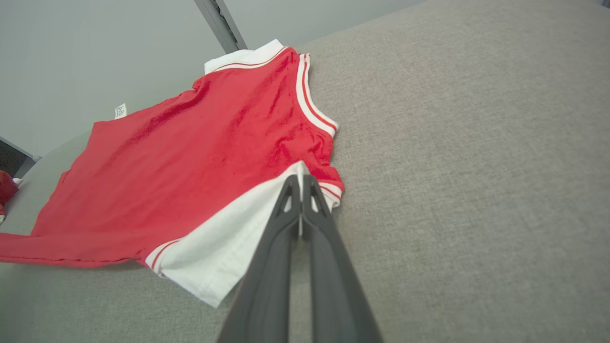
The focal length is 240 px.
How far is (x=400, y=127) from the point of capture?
0.197m

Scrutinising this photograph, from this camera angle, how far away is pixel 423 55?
0.806 ft

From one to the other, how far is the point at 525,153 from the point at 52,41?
3.225ft

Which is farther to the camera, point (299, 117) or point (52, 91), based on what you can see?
point (52, 91)

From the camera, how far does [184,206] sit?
219mm

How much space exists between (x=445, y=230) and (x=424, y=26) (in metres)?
0.264

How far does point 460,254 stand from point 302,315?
0.102 meters

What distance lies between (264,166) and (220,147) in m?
0.066

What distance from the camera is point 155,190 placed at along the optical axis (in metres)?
0.242

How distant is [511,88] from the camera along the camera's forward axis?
18.7 centimetres

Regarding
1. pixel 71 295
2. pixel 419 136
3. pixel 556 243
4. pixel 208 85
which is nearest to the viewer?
pixel 556 243

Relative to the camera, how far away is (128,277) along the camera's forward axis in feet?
0.661

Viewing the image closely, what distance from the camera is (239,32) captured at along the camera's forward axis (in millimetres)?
605

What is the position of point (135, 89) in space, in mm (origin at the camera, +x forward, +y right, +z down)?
(706, -518, -244)

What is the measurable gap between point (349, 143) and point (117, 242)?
0.768 feet

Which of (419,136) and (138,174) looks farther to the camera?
(138,174)

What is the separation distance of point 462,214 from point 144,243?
0.828ft

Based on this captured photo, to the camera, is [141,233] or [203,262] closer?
[203,262]

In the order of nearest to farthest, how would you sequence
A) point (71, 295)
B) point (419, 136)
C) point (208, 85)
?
point (419, 136) < point (71, 295) < point (208, 85)

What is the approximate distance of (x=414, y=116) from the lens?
19.9cm

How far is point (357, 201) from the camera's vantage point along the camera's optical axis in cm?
17.2

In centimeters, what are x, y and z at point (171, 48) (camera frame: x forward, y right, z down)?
(62.0, -35.5, -32.5)

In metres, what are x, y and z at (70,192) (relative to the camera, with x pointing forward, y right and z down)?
(0.309, -0.320, 0.033)
